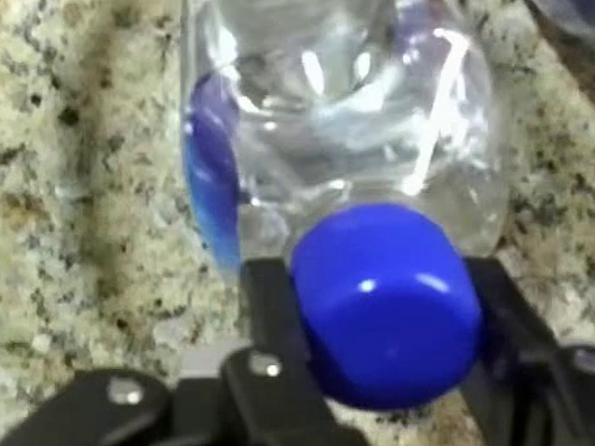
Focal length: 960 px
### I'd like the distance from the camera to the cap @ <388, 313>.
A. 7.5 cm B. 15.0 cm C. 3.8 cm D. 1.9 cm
B. 15.0 cm

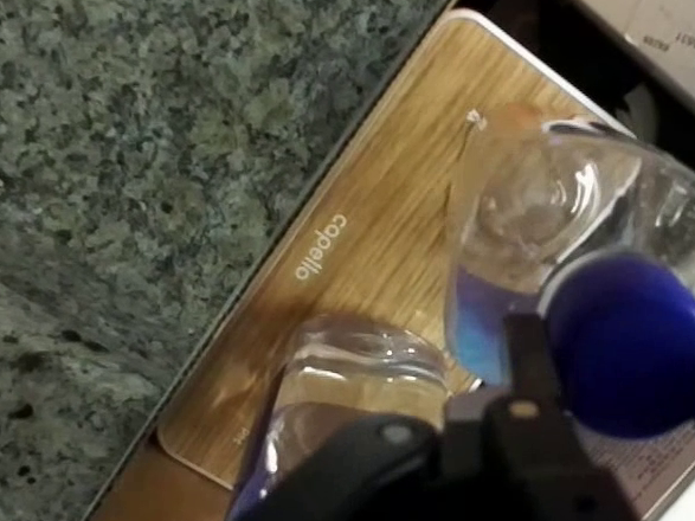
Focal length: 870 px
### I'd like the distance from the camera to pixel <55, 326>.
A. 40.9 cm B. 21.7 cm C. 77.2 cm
A. 40.9 cm

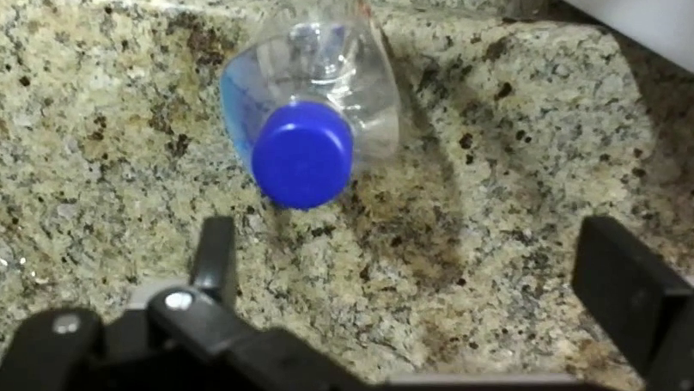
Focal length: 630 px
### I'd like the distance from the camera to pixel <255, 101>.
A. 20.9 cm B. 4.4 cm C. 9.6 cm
A. 20.9 cm

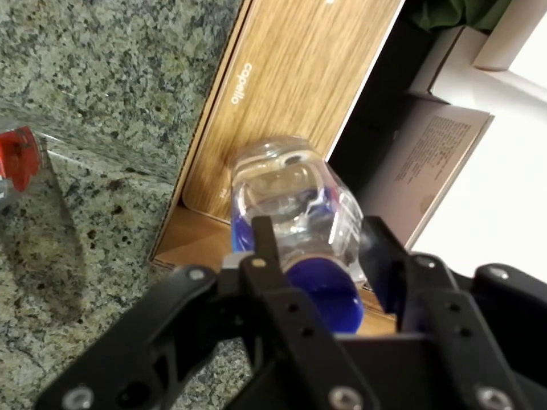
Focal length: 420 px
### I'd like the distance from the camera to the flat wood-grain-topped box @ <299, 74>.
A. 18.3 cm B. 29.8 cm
B. 29.8 cm

